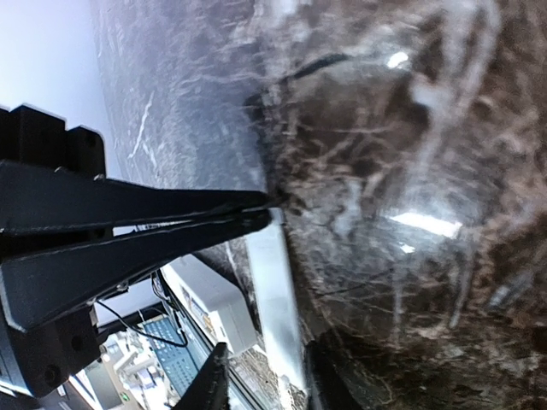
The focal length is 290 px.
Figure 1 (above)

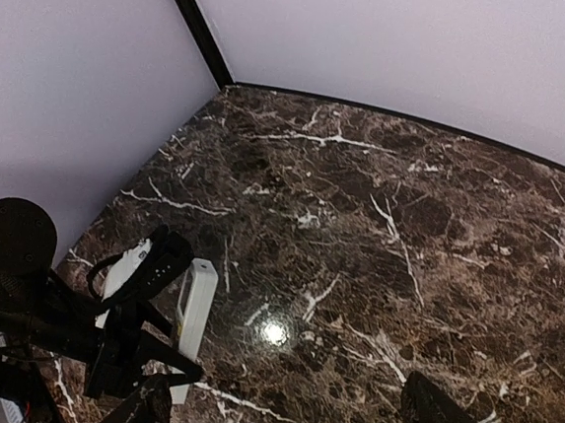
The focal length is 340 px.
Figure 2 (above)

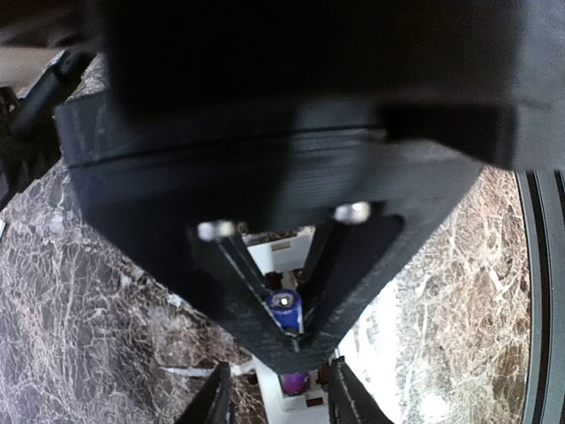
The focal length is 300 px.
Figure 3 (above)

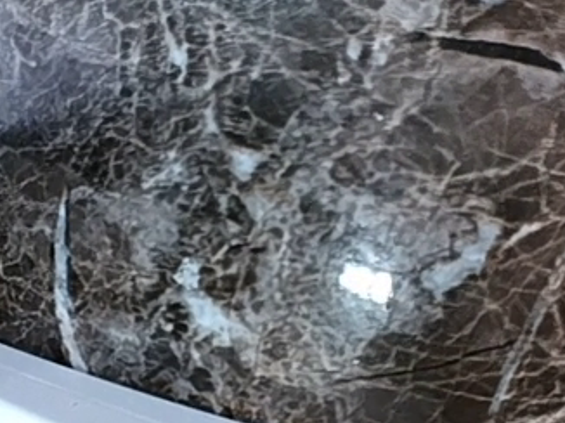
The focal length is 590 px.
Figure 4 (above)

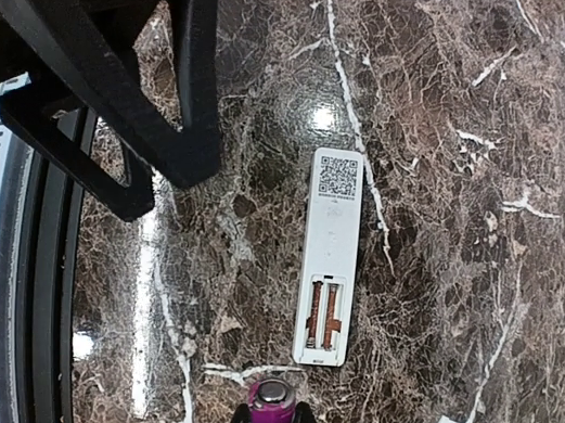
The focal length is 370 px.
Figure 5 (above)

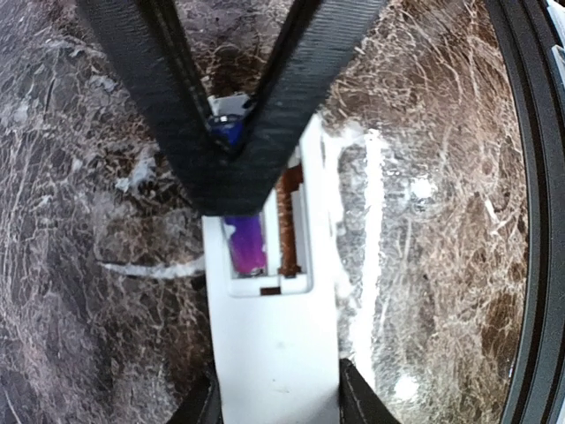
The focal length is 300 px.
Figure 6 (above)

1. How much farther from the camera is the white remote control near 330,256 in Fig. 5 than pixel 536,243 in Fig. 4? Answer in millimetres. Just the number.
163
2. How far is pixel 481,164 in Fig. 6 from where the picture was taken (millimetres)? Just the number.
109
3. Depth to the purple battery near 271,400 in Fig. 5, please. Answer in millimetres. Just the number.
73
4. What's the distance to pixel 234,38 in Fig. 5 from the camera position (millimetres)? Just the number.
290
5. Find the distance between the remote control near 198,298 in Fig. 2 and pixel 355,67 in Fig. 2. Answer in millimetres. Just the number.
467
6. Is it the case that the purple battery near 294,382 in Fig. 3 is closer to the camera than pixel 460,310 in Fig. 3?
yes
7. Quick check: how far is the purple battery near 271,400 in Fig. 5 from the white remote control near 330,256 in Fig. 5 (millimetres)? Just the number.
175
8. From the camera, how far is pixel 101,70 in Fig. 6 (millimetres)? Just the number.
109
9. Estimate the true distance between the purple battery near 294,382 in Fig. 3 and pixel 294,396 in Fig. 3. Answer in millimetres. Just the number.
5
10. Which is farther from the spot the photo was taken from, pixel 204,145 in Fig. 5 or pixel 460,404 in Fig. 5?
pixel 460,404 in Fig. 5
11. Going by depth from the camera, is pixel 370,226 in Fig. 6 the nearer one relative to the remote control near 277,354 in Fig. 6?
no
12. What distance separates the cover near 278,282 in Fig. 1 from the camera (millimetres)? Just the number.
94
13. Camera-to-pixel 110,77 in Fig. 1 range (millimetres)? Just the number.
358
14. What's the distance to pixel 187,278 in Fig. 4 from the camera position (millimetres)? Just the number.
108
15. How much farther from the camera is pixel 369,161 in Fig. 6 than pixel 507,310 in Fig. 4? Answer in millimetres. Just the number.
21
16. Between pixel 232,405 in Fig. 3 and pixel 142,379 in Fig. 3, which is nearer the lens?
pixel 232,405 in Fig. 3
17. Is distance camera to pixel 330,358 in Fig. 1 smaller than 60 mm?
no
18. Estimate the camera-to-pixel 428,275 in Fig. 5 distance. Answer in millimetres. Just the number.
266
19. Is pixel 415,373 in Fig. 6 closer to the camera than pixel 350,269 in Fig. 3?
no
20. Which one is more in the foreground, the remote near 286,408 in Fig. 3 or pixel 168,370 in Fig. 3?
remote near 286,408 in Fig. 3
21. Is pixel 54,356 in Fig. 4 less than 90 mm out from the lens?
no
